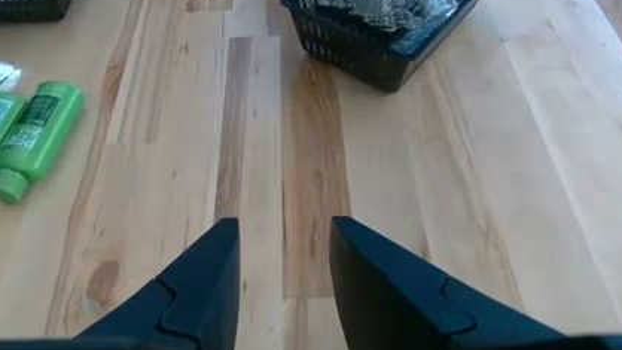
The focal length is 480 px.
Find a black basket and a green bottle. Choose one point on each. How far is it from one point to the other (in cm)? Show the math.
Black basket: at (341, 45), depth ≈ 35.1 cm
Green bottle: at (33, 143), depth ≈ 33.5 cm
Offset in the image plane ≈ 22.9 cm
Depth offset = 35.1 − 33.5 = 1.6 cm
Distance = √(offset in the image plane² + depth offset²) = √(22.9² + 1.6²) = 23.0 cm
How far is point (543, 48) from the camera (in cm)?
37.6
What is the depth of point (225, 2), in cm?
44.9
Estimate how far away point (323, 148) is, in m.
0.338
